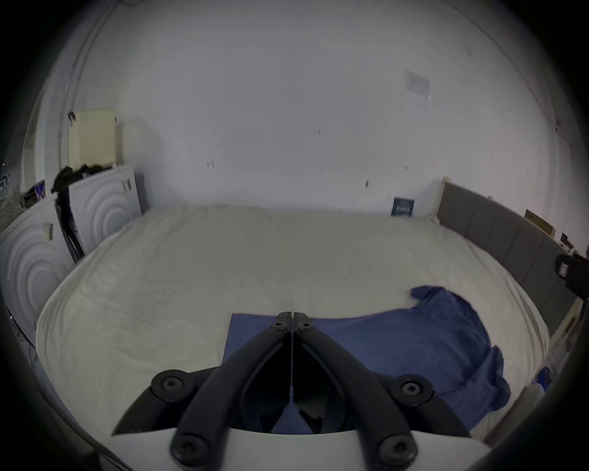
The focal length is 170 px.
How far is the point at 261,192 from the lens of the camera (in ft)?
3.407

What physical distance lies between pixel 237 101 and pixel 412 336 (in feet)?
4.179

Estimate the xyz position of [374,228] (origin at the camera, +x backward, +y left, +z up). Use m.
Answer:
(-0.798, -0.388, 0.038)

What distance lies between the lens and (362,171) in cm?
96.8

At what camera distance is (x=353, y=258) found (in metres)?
0.556

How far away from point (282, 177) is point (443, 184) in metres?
1.121

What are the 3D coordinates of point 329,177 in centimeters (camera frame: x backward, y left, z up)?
(-99.0, -20.9, 35.4)

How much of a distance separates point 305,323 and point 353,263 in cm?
47.7

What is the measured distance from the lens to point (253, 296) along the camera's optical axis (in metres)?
0.391

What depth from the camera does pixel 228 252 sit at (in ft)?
1.798

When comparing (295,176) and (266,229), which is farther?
(295,176)

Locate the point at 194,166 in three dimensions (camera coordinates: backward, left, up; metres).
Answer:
(-0.957, 0.650, 0.456)

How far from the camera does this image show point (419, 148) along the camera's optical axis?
2.848 ft

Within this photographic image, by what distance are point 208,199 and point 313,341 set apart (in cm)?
118.1

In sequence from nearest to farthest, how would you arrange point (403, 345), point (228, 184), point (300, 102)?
1. point (403, 345)
2. point (300, 102)
3. point (228, 184)

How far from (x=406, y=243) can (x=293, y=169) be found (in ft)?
2.370

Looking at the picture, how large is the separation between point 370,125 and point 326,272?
908mm

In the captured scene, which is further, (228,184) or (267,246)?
(228,184)

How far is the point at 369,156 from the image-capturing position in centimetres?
92.5

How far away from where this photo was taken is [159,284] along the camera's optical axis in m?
0.375

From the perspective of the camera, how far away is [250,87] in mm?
748

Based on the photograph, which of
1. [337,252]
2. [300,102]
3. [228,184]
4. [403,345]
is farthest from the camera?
[228,184]

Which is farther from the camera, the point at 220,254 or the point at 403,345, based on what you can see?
the point at 220,254
